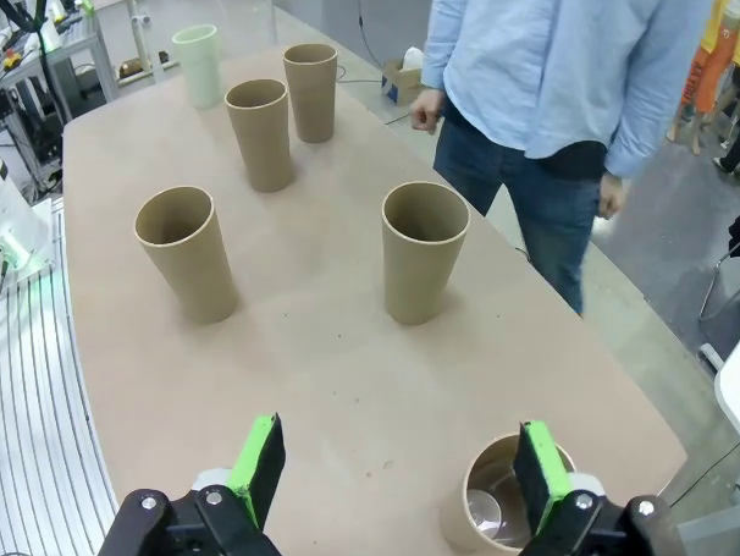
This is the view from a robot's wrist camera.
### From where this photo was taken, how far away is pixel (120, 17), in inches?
144.7 in

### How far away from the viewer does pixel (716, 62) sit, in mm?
1860 mm

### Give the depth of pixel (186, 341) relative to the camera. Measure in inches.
20.1 in

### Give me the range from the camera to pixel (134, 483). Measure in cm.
39.8 cm

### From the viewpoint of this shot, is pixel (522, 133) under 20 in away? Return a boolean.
false

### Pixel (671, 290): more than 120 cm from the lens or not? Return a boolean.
true

